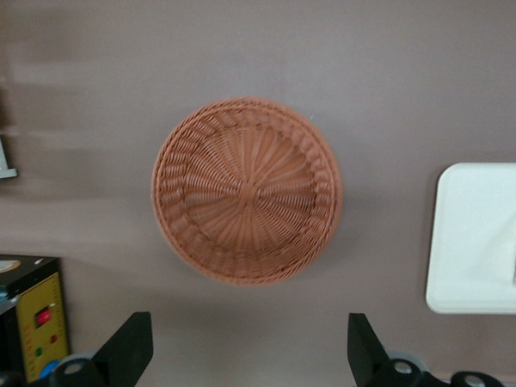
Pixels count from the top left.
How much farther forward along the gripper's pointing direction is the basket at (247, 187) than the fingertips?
roughly 39.7 centimetres

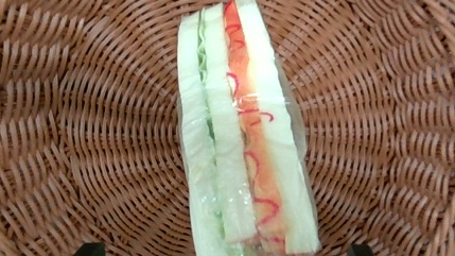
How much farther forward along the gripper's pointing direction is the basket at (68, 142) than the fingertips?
roughly 11.1 centimetres

